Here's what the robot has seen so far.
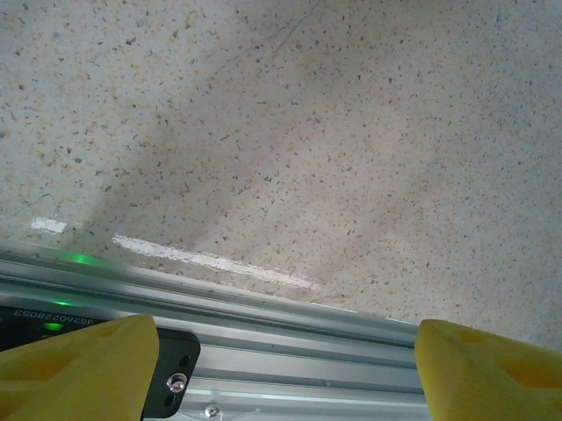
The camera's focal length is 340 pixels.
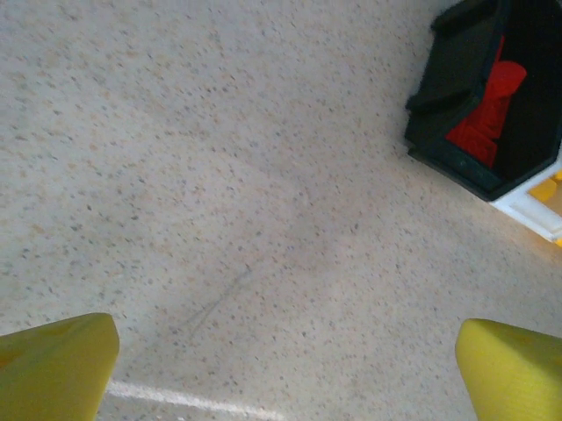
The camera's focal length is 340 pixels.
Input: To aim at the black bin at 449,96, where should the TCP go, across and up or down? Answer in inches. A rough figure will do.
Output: right 5; up 1
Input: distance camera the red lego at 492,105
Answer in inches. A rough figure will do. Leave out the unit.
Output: 14
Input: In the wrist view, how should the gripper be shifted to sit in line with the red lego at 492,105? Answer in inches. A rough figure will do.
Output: right 8; up 0
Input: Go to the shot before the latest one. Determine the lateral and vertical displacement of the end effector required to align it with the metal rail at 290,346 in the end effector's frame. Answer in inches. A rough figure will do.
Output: right 0; down 7
